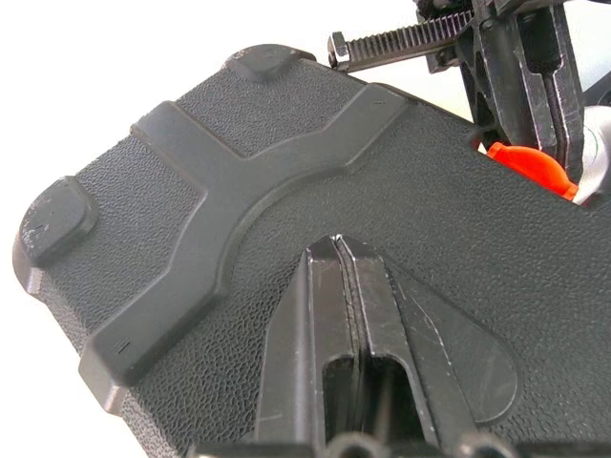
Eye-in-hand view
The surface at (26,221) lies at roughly 12 cm from the camera.
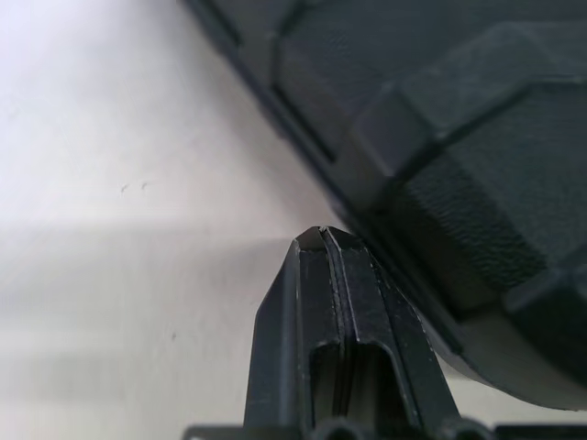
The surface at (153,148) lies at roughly 11 cm from the camera.
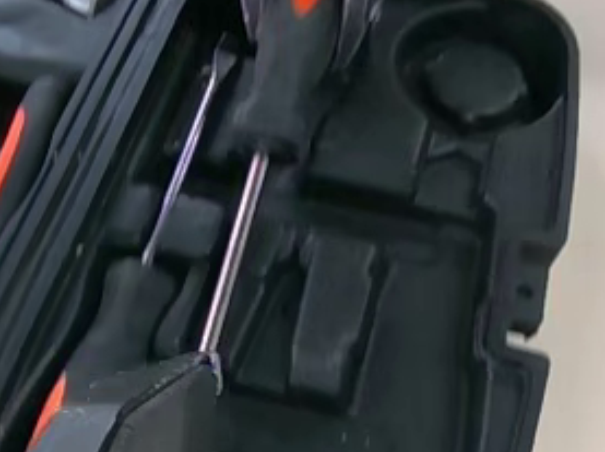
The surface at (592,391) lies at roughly 24 cm from the camera.
